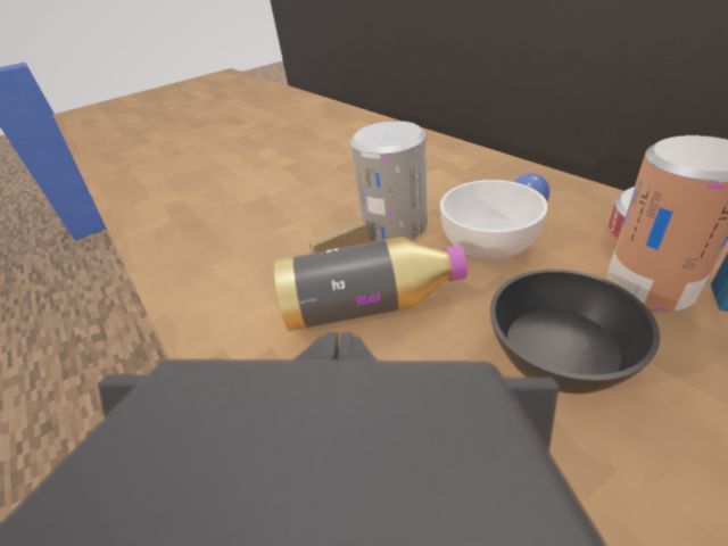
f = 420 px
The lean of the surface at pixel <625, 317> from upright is 22°.
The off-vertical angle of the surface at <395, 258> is 64°.
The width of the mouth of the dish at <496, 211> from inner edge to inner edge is 0.09 m.
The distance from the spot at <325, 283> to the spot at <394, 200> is 0.13 m.
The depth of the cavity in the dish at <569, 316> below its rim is 0.03 m.
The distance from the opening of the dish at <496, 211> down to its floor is 0.04 m.
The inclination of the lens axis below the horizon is 38°.
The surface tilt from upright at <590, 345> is 90°.
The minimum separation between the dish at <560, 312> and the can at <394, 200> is 0.13 m.
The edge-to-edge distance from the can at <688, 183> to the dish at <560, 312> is 0.02 m.
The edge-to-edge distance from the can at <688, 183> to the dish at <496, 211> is 0.06 m.
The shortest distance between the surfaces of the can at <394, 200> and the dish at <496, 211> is 0.02 m.
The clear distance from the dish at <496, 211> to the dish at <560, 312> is 0.05 m.
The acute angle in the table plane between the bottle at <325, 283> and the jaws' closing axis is 9°.
